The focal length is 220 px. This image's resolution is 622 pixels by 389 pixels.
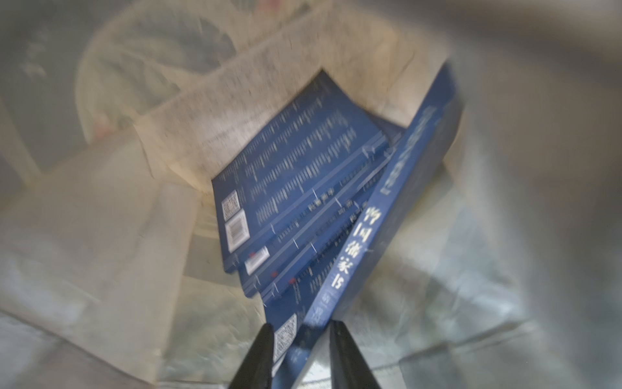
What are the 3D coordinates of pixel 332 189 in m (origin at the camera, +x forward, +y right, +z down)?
(0.162, 0.021, -0.009)

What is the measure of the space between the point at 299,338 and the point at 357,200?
0.09 meters

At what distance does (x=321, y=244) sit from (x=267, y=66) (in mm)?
143

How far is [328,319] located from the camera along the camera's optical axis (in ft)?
0.30

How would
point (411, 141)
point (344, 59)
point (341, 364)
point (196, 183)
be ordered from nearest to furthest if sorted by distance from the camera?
point (341, 364)
point (411, 141)
point (344, 59)
point (196, 183)

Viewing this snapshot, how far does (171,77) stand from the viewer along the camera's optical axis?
16.8 centimetres

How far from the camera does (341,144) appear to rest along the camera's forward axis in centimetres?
16.7

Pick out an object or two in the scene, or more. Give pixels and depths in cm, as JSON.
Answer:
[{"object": "fanned books", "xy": [303, 169], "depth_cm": 17.8}]

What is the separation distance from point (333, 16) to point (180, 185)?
0.20 m

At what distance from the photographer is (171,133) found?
0.20m

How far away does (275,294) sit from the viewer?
0.548ft

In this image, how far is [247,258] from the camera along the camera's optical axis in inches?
7.20

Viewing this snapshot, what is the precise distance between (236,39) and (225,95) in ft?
0.14

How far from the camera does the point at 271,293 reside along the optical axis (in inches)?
6.59

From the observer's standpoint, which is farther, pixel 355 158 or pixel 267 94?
pixel 267 94

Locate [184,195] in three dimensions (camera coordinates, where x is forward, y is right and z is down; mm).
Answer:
(222, -121, -6)

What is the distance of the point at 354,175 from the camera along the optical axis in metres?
0.16

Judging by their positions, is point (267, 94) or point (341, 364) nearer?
point (341, 364)
